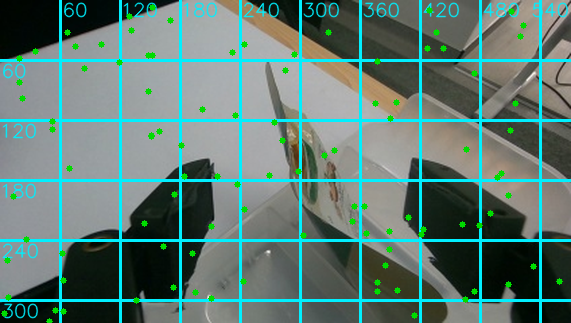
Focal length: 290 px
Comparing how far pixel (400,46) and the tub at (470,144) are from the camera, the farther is pixel (400,46).
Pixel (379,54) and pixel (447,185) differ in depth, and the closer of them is pixel (447,185).
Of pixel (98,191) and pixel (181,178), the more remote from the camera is pixel (98,191).
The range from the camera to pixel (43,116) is 32.2 centimeters.
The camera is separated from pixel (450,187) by 8.1 centimeters.
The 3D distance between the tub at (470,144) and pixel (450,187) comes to 17.4 centimeters.
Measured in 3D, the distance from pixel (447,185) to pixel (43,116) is 39.9 centimeters.
